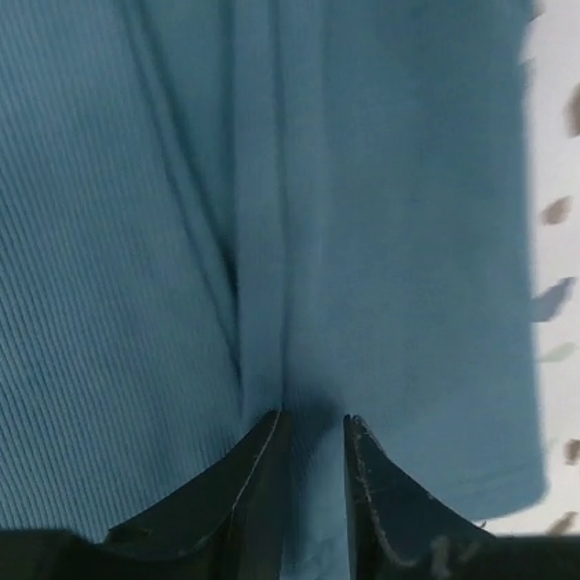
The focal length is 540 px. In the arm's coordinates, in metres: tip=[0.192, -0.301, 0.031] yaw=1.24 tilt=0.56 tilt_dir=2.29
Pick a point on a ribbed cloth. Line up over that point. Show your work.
Ribbed cloth: at (188, 216)
Where the gripper would land: (304, 403)
Error right in the picture: about -0.028 m
Error up in the picture: about 0.055 m
Picture right, in the arm's axes = (cos(yaw), sin(yaw)) = (cos(1.24), sin(1.24)) = (0.325, 0.946)
Picture up, in the arm's axes = (-sin(yaw), cos(yaw)) = (-0.946, 0.325)
Move = error right * picture right + error up * picture up = -0.028 * (0.325, 0.946) + 0.055 * (-0.946, 0.325) = (-0.061, -0.009) m
Target = tip + move = (0.192, -0.301) + (-0.061, -0.009) = (0.131, -0.310) m
Distance to move = sqrt((-0.061)^2 + (-0.009)^2) = 0.062 m
Lined up before the move (within 0.02 m)? 0.062 >= 0.02, so no
